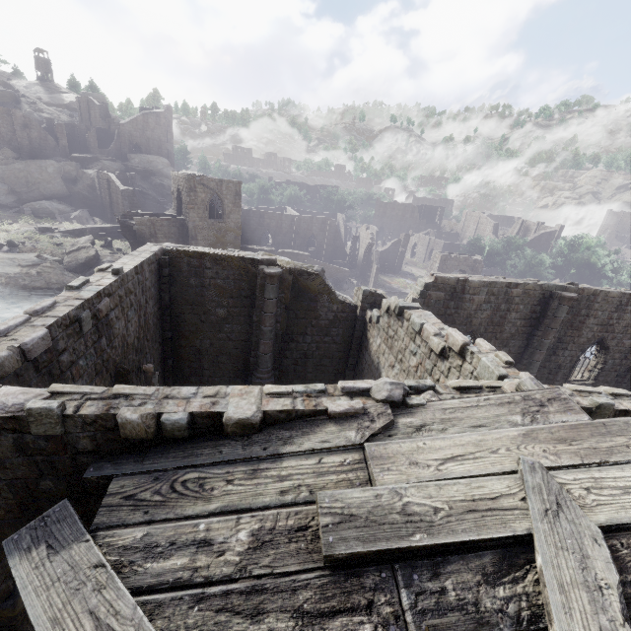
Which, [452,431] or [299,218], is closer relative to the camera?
[452,431]

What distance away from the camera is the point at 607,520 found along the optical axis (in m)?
3.52

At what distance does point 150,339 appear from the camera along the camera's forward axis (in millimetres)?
12266

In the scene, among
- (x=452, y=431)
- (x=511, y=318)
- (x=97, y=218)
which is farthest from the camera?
(x=97, y=218)

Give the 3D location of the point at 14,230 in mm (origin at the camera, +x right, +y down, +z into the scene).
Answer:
(-33772, -9562, 35375)

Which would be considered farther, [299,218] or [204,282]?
[299,218]

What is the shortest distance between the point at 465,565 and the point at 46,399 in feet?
18.4

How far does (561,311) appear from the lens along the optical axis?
1605 centimetres

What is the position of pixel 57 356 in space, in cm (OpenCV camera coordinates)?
(-536, 85, 656)

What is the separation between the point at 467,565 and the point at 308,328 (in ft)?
39.5

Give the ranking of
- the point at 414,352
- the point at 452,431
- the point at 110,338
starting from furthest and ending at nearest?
the point at 414,352 → the point at 110,338 → the point at 452,431

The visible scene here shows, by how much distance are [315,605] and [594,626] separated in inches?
96.7

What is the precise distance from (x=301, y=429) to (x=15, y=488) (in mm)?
4212

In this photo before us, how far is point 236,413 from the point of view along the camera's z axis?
15.0 feet

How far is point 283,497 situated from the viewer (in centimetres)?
399

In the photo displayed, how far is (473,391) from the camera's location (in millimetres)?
5762

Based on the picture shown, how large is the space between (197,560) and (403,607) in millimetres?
2187

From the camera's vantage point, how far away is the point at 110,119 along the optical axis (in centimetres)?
6228

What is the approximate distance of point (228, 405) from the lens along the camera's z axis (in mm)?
4719

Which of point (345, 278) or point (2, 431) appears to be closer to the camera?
point (2, 431)

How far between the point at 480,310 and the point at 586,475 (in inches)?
518

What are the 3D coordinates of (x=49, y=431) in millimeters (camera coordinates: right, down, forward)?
(-3553, 1549, 4219)

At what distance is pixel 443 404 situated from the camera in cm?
511
